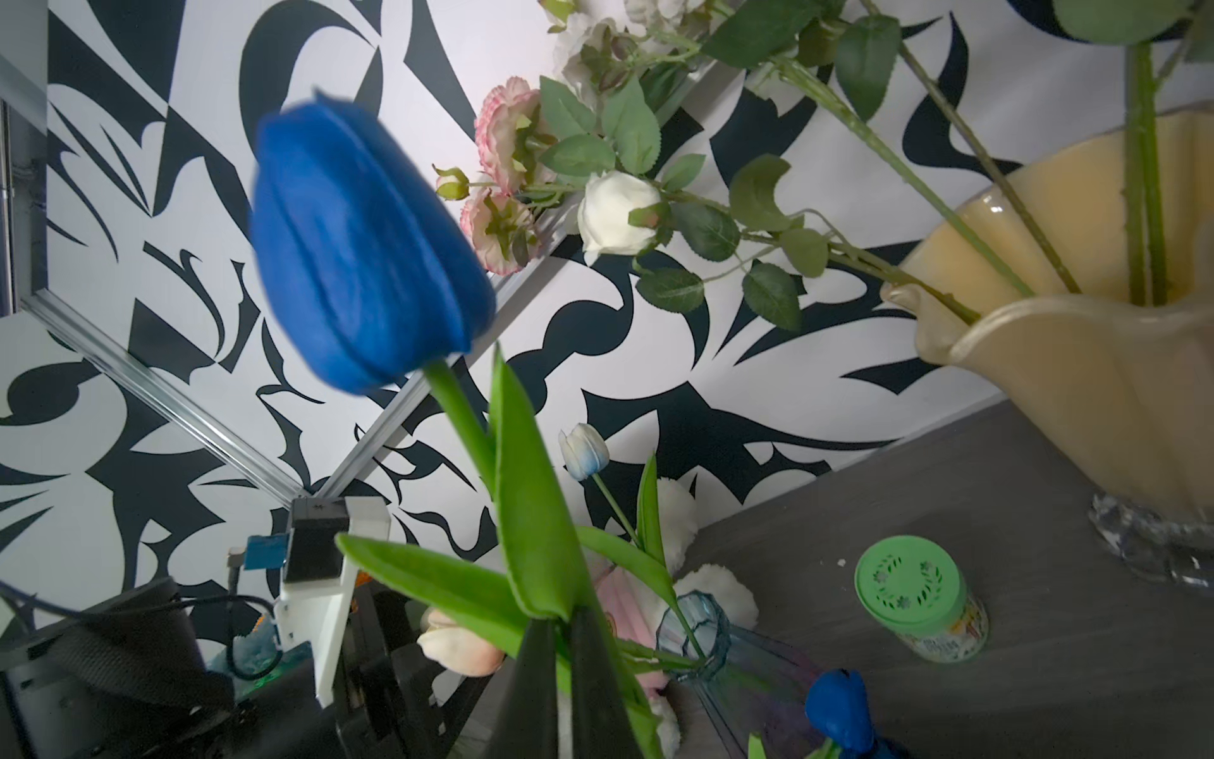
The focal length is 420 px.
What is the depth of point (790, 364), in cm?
46.8
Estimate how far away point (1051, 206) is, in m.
0.233
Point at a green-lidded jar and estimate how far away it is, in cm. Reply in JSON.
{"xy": [912, 591], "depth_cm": 30.4}
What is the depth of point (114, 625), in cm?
18.7
